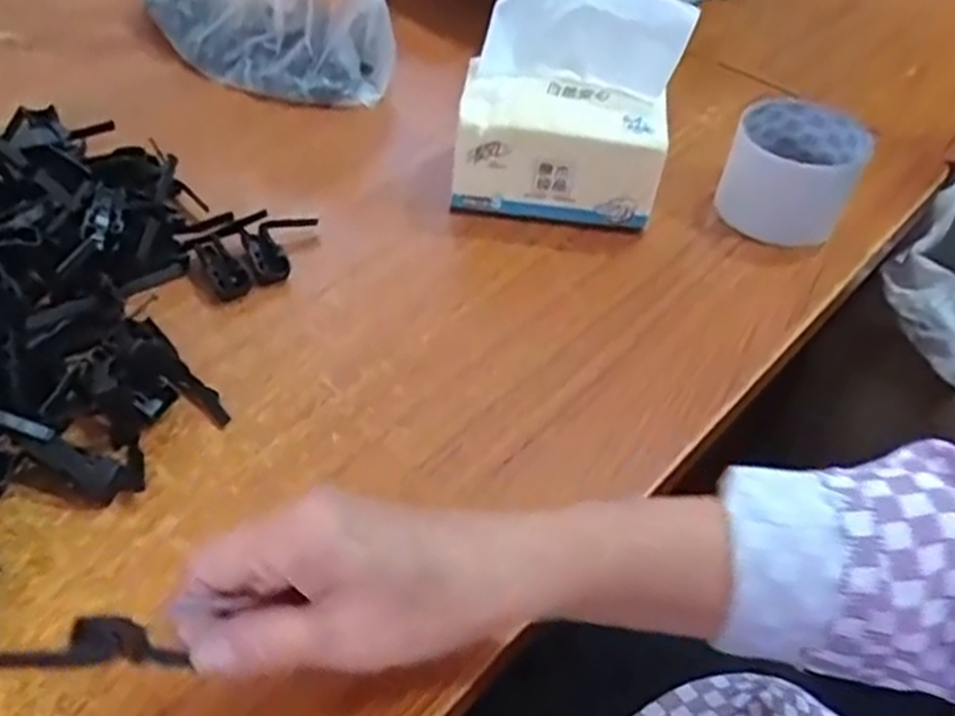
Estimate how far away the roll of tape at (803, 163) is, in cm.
57.4
